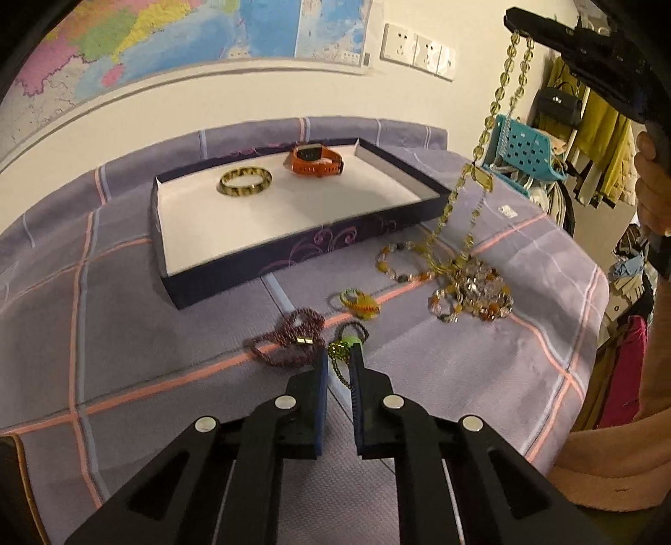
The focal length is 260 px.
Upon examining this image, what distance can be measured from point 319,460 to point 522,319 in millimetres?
202

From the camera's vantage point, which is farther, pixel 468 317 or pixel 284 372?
pixel 468 317

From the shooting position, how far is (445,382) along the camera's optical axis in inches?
5.70

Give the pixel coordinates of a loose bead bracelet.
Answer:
[399,263]

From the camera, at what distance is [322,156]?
12.86 inches

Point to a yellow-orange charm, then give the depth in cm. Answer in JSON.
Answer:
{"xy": [360, 302], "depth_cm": 17.0}

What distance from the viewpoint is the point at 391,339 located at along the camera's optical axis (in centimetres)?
16.2

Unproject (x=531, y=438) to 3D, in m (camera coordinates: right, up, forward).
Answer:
(0.134, -0.102, 0.116)

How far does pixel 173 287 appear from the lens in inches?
5.44

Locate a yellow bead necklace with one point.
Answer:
(486, 125)

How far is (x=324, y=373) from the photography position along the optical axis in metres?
0.099

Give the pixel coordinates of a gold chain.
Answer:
(342, 344)

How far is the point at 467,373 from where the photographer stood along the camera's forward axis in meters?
0.150

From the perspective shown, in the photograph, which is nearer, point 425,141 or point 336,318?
point 336,318

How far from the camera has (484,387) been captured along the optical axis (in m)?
0.142

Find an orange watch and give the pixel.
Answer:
[315,160]

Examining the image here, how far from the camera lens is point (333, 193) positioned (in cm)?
27.2

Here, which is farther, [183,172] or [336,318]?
[183,172]

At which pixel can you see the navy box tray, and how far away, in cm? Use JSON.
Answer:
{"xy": [293, 251], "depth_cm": 18.3}

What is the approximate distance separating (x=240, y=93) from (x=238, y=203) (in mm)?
220

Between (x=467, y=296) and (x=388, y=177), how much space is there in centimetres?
21.5

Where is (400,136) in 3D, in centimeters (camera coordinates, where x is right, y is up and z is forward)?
(14.3, 33.8, 48.3)

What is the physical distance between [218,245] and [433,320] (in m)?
0.181
